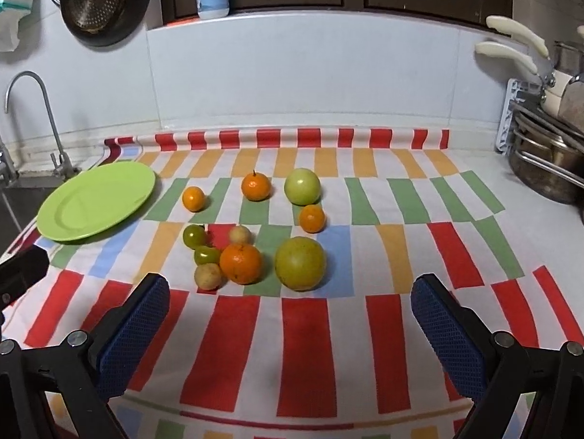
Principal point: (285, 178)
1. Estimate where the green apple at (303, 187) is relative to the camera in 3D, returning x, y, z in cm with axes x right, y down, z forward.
(1.7, 0.0, 37.9)
